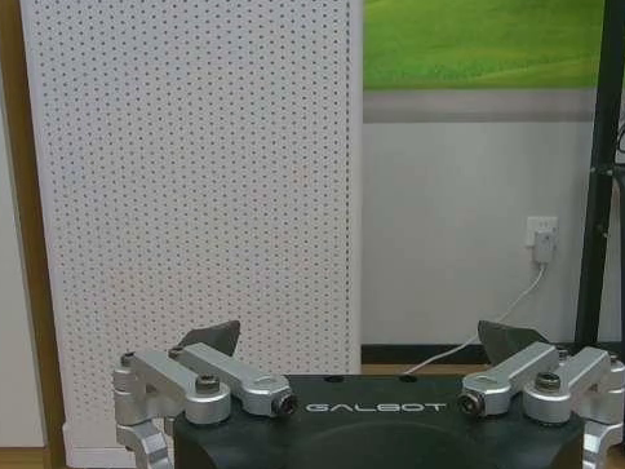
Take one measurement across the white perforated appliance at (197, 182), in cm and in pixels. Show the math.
True size ~ 53.9 cm
Endpoints: (40, 182), (359, 182)
Size in pixels = 359 - 40 = 319 px
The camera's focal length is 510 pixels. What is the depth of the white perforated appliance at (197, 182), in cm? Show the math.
Distance = focal length * true size / size in pixels = 510 * 53.9 / 319 = 86.2 cm
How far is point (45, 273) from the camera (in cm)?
95.3
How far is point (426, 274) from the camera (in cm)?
141.2
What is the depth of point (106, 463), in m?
0.95
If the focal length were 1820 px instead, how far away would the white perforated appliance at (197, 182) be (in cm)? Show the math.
Distance = focal length * true size / size in pixels = 1820 * 53.9 / 319 = 307.5 cm
